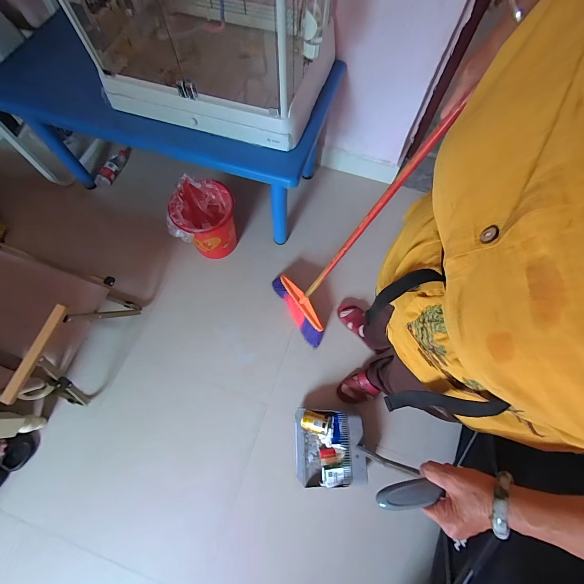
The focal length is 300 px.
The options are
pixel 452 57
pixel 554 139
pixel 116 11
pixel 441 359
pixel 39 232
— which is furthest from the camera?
pixel 39 232

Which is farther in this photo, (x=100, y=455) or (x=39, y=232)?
(x=39, y=232)

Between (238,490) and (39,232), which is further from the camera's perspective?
(39,232)

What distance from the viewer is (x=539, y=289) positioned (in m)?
0.190

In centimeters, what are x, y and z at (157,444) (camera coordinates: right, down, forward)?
(-50.4, 57.3, 112.5)

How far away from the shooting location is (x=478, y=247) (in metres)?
0.227

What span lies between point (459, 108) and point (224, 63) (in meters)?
0.905

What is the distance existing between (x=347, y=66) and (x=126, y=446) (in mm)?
1635

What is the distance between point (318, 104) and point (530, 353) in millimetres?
1136

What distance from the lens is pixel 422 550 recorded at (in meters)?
1.063

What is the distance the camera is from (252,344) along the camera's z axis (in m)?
1.284

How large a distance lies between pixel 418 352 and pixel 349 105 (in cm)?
122.2

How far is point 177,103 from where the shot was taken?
89.6 centimetres

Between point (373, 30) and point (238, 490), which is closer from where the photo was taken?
point (373, 30)

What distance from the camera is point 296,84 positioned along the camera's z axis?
89.9 centimetres

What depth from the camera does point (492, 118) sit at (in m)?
0.223

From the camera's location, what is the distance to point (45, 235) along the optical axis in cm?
137.0

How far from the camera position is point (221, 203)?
49.23 inches

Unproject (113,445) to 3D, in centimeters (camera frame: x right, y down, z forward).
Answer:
(-64.6, 55.5, 108.5)

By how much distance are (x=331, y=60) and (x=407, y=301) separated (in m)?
1.058

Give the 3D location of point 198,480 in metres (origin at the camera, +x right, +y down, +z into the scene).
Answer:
(-0.351, 0.706, 1.125)

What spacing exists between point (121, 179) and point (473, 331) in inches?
66.50

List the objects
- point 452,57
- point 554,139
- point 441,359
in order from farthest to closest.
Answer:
point 452,57
point 441,359
point 554,139
